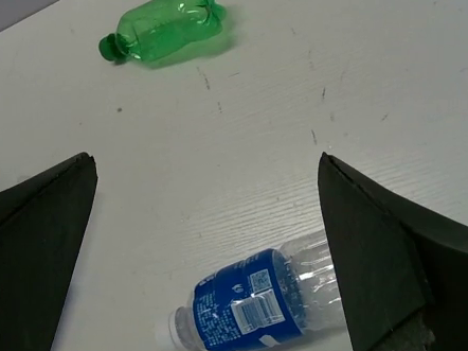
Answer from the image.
The green bottle at (161,27) or the blue-labelled bottle at (276,297): which one is nearer the camera? -> the blue-labelled bottle
Give the 3D distance separating the green bottle at (161,27) and the dark blue label at (240,311). Measure in mm. Don't use digits. -> two hundred eighty-four millimetres
Would the green bottle at (161,27) go between two walls 30 millimetres apart? True or false? -> false
Planning a pinch grasp on the dark blue label at (240,311): how wide is it in mm? Don't use digits. -> seventy-eight millimetres
I'd like the distance from the camera to the dark blue label at (240,311). Measure in mm. Don't use digits. -> two hundred ninety-two millimetres
